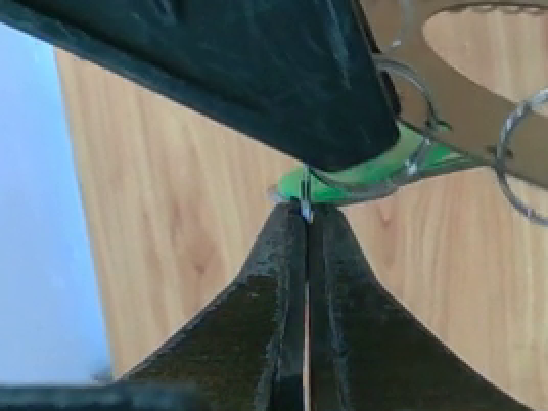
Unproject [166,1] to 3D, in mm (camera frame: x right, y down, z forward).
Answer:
(-14, -28, 118)

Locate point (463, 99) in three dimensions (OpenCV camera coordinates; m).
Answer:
(0.031, -0.018, 0.144)

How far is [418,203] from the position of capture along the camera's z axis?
40.8cm

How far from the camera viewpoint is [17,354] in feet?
2.300

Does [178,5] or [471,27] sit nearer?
[178,5]

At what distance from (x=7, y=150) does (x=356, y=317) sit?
0.621 metres

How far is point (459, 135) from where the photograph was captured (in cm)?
14.1

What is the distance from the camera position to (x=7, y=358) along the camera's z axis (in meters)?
0.695

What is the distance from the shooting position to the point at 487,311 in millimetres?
392

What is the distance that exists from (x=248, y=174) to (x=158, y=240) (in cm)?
12.9

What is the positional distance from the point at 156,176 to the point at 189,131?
0.058m

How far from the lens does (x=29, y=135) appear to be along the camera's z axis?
2.254 feet

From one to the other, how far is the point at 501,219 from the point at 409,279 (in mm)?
69

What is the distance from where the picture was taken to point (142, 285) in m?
0.647

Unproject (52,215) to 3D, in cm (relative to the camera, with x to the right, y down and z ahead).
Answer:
(-17.3, 0.6, 70.5)

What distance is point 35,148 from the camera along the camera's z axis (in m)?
0.691

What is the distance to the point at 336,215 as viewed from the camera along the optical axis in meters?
0.137

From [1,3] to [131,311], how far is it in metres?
0.569

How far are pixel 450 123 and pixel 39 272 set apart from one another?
603mm
